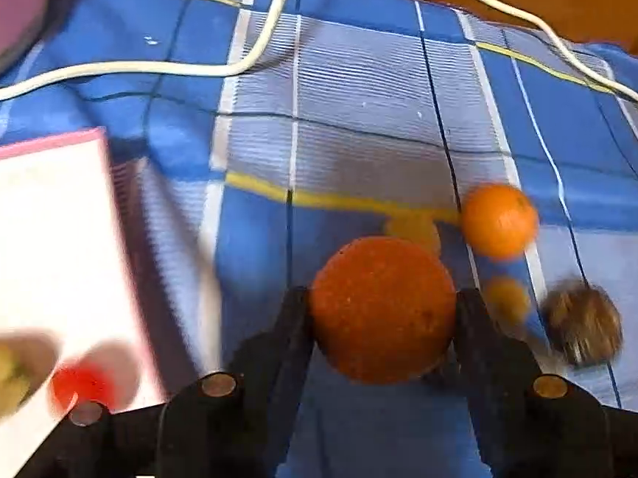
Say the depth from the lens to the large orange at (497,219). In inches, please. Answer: 8.5
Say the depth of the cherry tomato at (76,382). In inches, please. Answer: 4.4
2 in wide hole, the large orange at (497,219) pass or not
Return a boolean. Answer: true
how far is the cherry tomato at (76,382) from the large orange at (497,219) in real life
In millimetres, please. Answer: 192
